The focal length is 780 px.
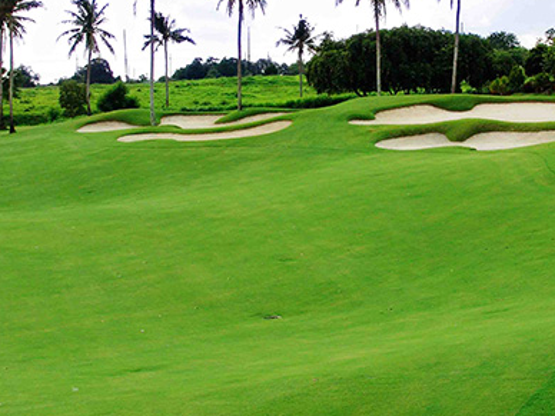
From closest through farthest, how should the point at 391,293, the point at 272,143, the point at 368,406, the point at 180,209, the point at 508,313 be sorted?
the point at 368,406 < the point at 508,313 < the point at 391,293 < the point at 180,209 < the point at 272,143

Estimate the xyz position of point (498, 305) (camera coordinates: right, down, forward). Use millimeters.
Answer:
(3909, 1726, 13686)

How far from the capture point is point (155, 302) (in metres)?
16.1

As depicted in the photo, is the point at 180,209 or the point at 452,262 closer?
the point at 452,262

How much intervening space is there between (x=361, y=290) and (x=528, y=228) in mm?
5223

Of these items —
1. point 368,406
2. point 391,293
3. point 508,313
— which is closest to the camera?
point 368,406

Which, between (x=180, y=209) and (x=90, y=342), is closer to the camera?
(x=90, y=342)

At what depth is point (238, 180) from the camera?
3227 cm

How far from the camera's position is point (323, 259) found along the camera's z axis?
60.7 feet

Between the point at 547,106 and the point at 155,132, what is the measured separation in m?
23.1

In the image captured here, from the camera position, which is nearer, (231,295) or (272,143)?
(231,295)

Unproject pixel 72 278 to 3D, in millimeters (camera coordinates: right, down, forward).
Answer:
(-4525, 1544, 17834)

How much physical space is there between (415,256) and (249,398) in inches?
398

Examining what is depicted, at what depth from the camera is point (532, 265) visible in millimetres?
16043

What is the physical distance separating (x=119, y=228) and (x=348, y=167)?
36.8 ft

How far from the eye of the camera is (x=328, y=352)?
11.3 m

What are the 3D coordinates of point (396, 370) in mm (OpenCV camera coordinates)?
(1362, 1858, 8920)

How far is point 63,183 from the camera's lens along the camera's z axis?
116 feet

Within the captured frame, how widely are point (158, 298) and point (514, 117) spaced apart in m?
29.7

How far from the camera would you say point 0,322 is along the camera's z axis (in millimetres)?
14664

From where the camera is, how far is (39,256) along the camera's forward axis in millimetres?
19644

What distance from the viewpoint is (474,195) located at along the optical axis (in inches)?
884

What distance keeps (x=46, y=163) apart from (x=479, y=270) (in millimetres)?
28503
